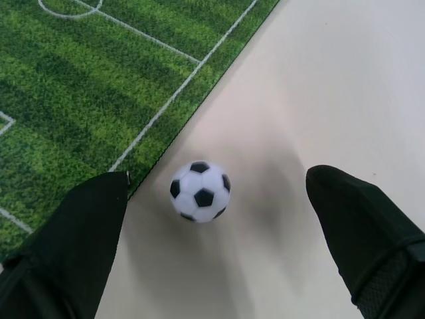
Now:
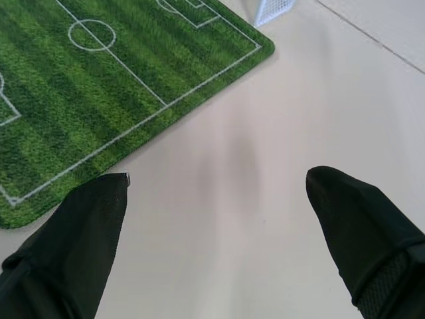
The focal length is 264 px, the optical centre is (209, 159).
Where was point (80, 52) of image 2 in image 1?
[64, 21]
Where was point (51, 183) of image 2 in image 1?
hidden
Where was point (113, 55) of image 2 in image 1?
[109, 16]
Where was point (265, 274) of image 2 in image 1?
hidden
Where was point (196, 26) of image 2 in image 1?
out of view
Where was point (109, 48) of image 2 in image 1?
[99, 9]
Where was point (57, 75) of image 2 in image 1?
[45, 57]
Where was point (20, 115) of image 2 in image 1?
[14, 121]
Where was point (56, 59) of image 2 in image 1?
[35, 38]
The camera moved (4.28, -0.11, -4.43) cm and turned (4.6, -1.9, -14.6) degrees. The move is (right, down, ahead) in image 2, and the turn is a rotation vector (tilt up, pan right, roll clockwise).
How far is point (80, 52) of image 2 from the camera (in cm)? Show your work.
Match in image 1: (64, 21)
Lens distortion: small
Corrected for the turn = (64, 21) rotated by (-4.6, 1.9, 14.6) degrees = (115, 20)
Parallax in x = 115 − 80 = 35 px
Pixels from centre = 115 − 209 = -94 px
Depth = (focal length × move right − pixels from centre × move ahead) / parallax = (264 × 4.28 − (-94) × (-4.43)) / 35 = (1129.92 − 416.42) / 35 = 713.5 / 35 = 20.4 cm
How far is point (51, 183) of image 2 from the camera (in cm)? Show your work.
Match in image 1: hidden, so can't triangulate
Depth by eye ≈ 14.9 cm
